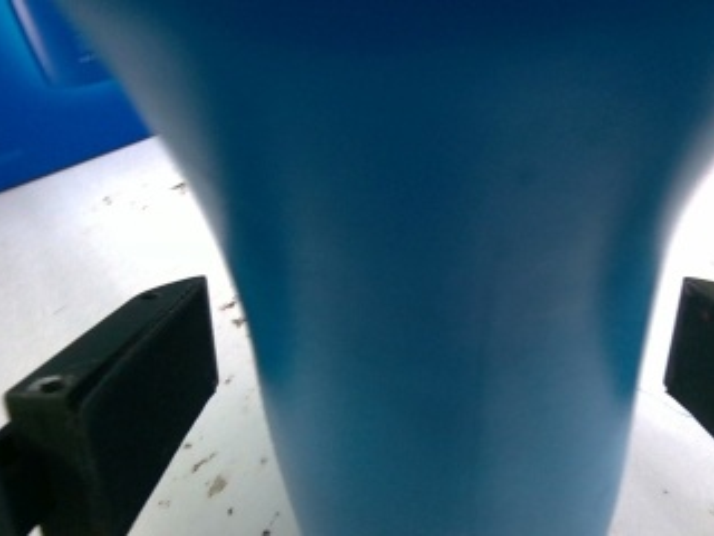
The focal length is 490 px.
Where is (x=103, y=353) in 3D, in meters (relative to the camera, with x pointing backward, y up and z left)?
(-0.070, -0.012, 0.035)

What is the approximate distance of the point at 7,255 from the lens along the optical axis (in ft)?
0.857

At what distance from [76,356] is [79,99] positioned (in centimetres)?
30.5

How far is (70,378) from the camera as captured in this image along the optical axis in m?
0.064

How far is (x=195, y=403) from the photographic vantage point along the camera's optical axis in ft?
0.297

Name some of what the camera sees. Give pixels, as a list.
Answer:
- bottle (436, 244)

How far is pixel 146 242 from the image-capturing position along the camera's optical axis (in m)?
0.255

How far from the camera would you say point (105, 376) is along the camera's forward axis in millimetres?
67

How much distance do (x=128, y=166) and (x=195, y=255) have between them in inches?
4.87

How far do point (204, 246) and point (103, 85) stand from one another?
156 millimetres

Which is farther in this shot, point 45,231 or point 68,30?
point 68,30

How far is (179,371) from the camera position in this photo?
0.085 meters

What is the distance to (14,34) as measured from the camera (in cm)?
28.4

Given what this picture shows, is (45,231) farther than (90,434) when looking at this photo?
Yes

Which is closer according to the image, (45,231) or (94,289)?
(94,289)

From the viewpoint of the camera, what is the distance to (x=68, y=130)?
321 millimetres

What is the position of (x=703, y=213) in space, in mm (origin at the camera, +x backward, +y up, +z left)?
(-216, 26, -164)
